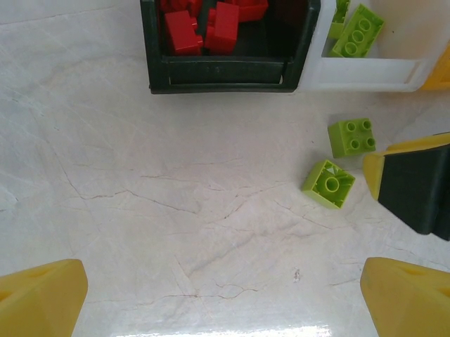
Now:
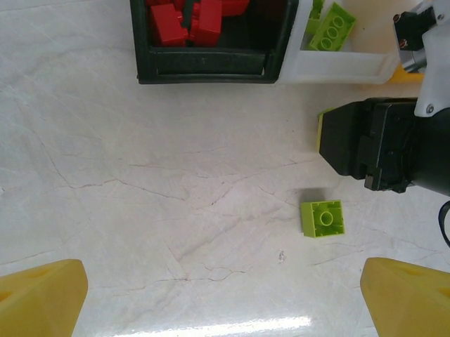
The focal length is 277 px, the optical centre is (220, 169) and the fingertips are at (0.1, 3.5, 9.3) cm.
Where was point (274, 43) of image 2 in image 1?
[293, 50]
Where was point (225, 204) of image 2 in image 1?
[238, 218]
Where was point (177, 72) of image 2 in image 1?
[190, 82]
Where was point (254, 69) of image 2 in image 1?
[271, 77]
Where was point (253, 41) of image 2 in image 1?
[271, 48]
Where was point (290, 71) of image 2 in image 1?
[311, 80]
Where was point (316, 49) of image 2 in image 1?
[340, 55]
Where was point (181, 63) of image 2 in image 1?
[194, 72]
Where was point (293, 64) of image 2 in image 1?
[314, 71]
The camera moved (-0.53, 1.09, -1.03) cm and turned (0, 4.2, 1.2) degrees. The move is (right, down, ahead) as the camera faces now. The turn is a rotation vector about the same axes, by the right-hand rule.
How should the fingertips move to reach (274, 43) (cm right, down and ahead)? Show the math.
Same point in image 1: (293, 50)
Lens distortion: small
Corrected for the turn = (293, 50) rotated by (0, -4.2, -1.2) degrees = (269, 51)
Disparity in y = 51 - 43 = 8 px, too small to triangulate
Estimated depth ~ 22.5 cm
Right of the camera ~ 4.4 cm
Down from the camera ~ -10.4 cm
From the fingertips = (right, down, depth) - fingertips = (4.4, -10.4, 22.5) - (0.1, 3.5, 9.3) = (4.3, -13.9, 13.2) cm
Between the fingers? no
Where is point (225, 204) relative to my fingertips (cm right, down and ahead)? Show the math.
Same point in image 1: (238, 218)
Lens distortion: small
Corrected for the turn = (238, 218) rotated by (0, -4.2, -1.2) degrees = (219, 218)
Disparity in y = 218 - 204 = 14 px
Pixels from centre = 218 - 169 = 49 px
Depth = (focal length * move down - pixels from centre * move ahead) / disparity = (277 * 1.09 - 49 * (-1.03)) / 14 = (301.93 - (-50.47)) / 14 = 352.4 / 14 = 25.2 cm
Right of the camera = (x - centre x) * depth / focal length = (225 - 220) * 25.2 / 277 = 0.5 cm
Down from the camera = (y - centre y) * depth / focal length = (204 - 169) * 25.2 / 277 = 3.2 cm
From the fingertips = (right, down, depth) - fingertips = (0.5, 3.2, 25.2) - (0.1, 3.5, 9.3) = (0.4, -0.3, 15.9) cm
Between the fingers? no
